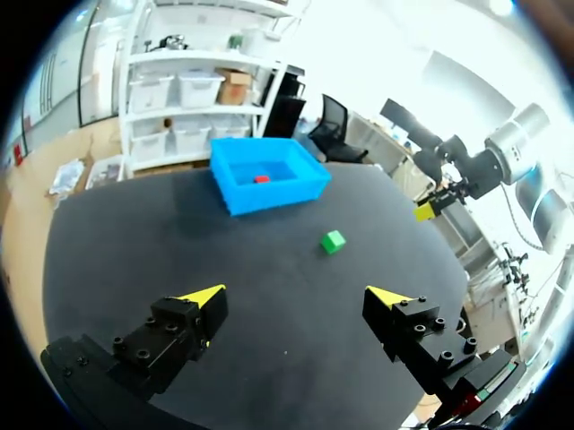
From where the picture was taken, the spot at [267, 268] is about 11.4 inches away.
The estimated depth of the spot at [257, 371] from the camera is 7.0 inches.
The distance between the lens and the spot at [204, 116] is 50.5 inches.
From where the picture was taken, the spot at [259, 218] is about 13.9 inches away.
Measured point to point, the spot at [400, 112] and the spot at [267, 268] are 130.5 inches apart.
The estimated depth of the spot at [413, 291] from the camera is 14.6 inches.
